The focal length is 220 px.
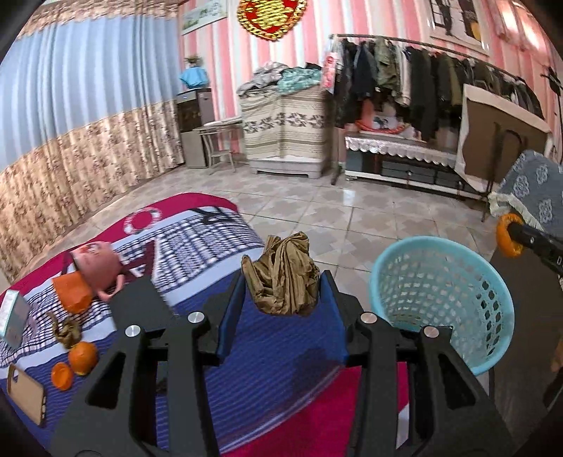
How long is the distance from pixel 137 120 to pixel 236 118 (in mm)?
1233

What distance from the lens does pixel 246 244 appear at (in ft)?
1.043

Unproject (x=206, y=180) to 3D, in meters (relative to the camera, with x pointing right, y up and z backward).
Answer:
(-0.770, 0.438, -2.103)

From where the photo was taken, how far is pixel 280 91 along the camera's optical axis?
156.3 cm

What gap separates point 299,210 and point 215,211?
1072 millimetres

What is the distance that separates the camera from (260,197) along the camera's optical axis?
1.664 metres

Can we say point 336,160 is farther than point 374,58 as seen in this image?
Yes

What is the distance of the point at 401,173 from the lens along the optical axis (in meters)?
1.640

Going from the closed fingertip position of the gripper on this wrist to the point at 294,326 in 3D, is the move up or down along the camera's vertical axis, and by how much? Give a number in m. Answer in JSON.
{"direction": "down", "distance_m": 0.071}

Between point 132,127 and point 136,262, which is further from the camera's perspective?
point 132,127

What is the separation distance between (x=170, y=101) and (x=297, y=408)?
10.111 feet

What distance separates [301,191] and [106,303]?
63.27 inches

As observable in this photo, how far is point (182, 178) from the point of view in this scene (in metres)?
2.303

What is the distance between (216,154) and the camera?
2.409 meters

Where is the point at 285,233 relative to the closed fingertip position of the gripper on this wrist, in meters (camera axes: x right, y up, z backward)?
(0.022, -0.021, -1.104)

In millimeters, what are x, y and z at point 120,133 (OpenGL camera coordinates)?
(-1800, 1008, -1782)

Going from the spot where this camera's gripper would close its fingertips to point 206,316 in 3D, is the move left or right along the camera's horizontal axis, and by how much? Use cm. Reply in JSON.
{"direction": "left", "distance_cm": 2.8}

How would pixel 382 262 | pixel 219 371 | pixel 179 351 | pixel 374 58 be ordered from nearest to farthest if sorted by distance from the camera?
pixel 179 351, pixel 219 371, pixel 382 262, pixel 374 58

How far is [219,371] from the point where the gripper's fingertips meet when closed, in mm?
123

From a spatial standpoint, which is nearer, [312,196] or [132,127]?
[312,196]

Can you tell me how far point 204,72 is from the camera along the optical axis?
2111 mm

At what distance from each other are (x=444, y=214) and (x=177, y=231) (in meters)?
1.699

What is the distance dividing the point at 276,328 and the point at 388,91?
1.879m

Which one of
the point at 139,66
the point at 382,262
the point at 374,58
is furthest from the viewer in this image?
the point at 139,66

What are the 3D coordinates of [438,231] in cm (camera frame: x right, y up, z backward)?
(100.9, -5.2, -113.0)

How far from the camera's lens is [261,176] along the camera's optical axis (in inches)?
81.13

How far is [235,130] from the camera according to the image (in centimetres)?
229.4
